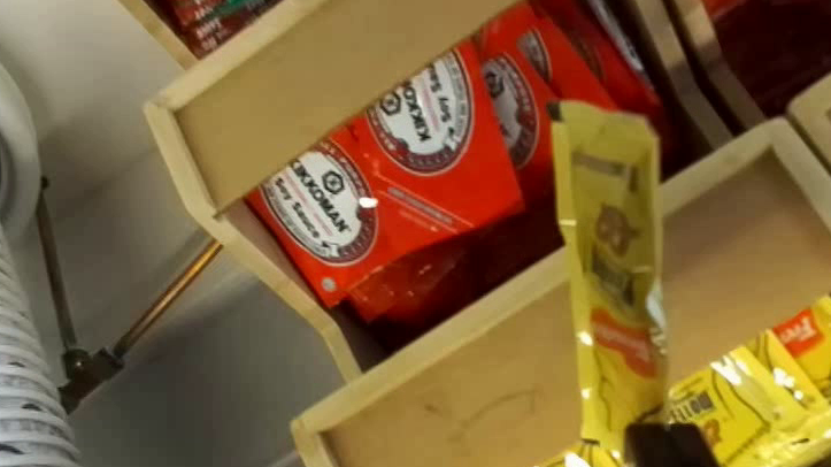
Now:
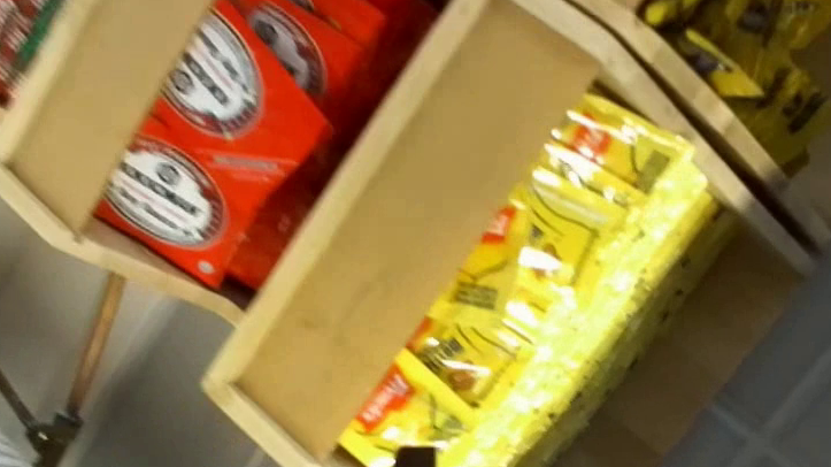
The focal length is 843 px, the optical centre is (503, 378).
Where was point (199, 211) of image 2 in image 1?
[347, 228]
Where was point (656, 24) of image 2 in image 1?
out of view
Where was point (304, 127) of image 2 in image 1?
[494, 192]
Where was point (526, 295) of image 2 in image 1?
hidden
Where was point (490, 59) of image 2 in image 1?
[737, 216]
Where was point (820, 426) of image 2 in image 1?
out of view
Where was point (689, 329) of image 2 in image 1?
out of view
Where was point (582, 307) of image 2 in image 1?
out of view
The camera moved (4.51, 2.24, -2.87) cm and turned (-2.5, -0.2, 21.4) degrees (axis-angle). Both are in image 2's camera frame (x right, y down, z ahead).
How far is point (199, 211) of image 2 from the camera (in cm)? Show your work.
Same point in image 1: (347, 228)
Lens distortion: small
Corrected for the turn = (347, 228) rotated by (2.5, 0.2, -21.4) degrees = (298, 258)
Parallax in x = 298 − 199 = 99 px
Pixels from centre = 298 − 503 = -205 px
Depth = (focal length × move right − pixels from centre × move ahead) ÷ parallax = (843 × 4.51 − (-205) × (-2.87)) ÷ 99 = (3801.93 − 588.35) ÷ 99 = 3213.58 ÷ 99 = 32.5 cm
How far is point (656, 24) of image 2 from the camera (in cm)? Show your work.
Same point in image 1: out of view, so can't triangulate
Depth ≈ 24.1 cm
